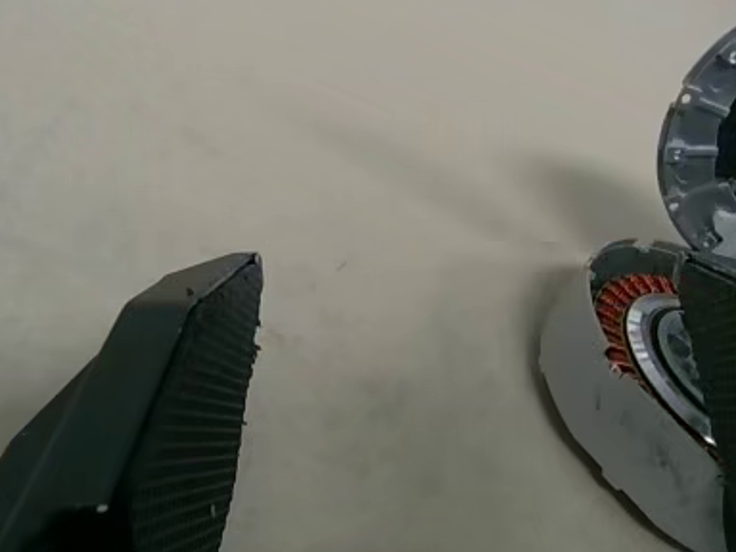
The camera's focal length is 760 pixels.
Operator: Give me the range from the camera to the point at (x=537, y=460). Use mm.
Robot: About 184 mm.
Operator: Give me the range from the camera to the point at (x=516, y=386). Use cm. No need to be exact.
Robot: Roughly 20 cm.
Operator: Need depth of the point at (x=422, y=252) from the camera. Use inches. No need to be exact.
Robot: Close to 9 in.
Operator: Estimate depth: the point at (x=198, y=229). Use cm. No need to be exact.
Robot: 19 cm from the camera.
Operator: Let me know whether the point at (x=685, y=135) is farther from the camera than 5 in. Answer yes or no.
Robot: Yes.
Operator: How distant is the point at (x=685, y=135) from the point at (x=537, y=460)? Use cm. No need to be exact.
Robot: roughly 10 cm
